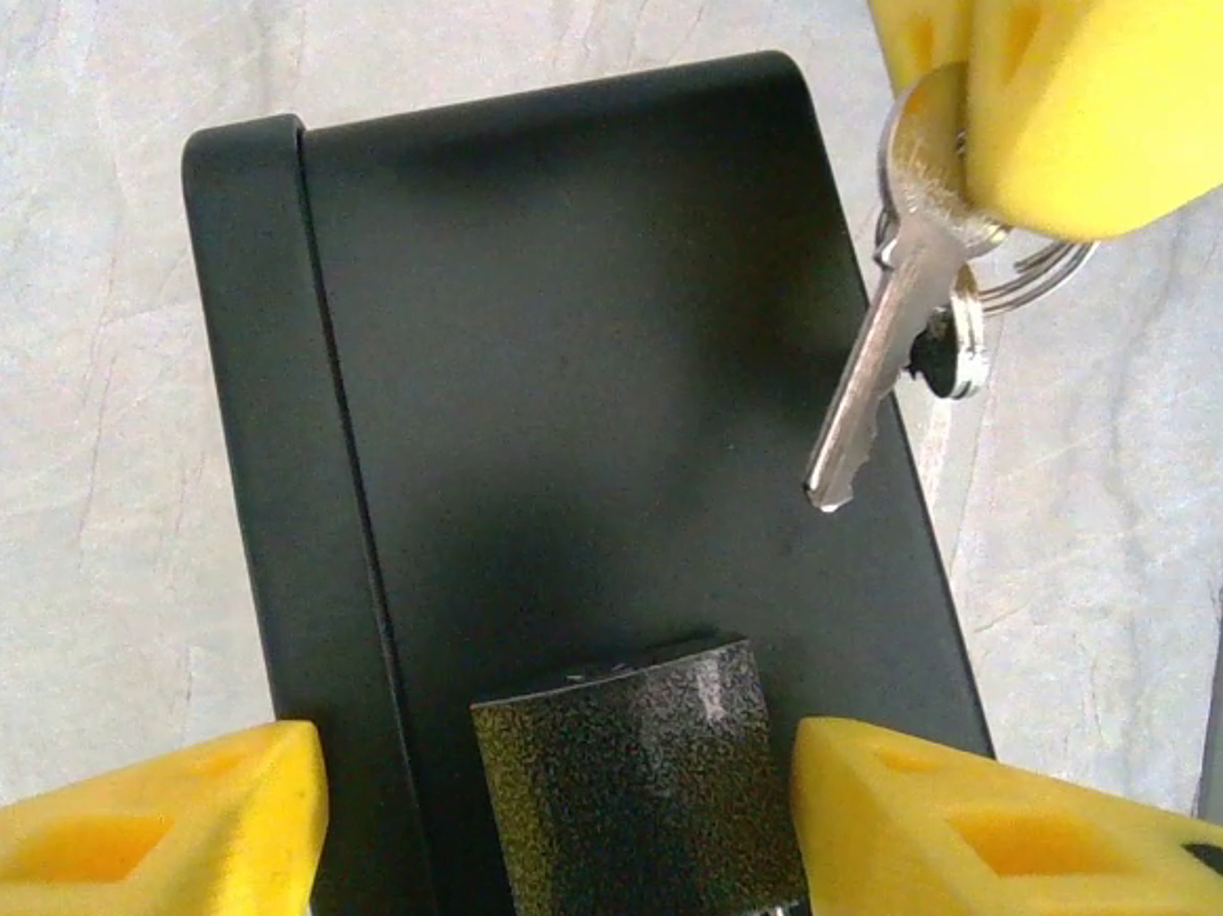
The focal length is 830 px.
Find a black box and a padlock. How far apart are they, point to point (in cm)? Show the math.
Black box: at (563, 365), depth: about 10.4 cm
Padlock: at (636, 797), depth: about 8.5 cm
Offset across the image: about 4.7 cm
Depth offset = 10.4 - 8.5 = 1.9 cm
Straight-line distance = sqrt(offset across the image^2 + depth offset^2) = sqrt(4.7^2 + 1.9^2) = 5.1 cm
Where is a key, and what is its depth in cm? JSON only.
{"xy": [861, 386], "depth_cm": 7.1}
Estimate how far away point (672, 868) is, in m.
0.085
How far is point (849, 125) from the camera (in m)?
0.296
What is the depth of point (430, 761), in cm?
9.6
